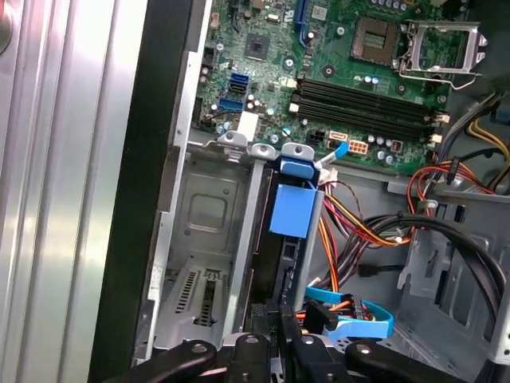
Q1. What does the square chip @ column 376, row 36 measure across (cm)? Tell me briefly.
A1. I'd estimate 4.1 centimeters.

Q2. How far away does the square chip @ column 376, row 36 sit from the point where this was shot (cm)? Tell me briefly.
A2. Roughly 30.0 centimeters from the viewpoint.

Q3. What's the distance to the motherboard @ column 298, row 71 from the camera position (cm)? Tell me briefly.
A3. Looks like 29.5 centimeters.

Q4. Using depth, how far is the square chip @ column 376, row 36 from the motherboard @ column 298, row 71 (cm)? Tell me briefly.
A4. Roughly 8.5 centimeters.

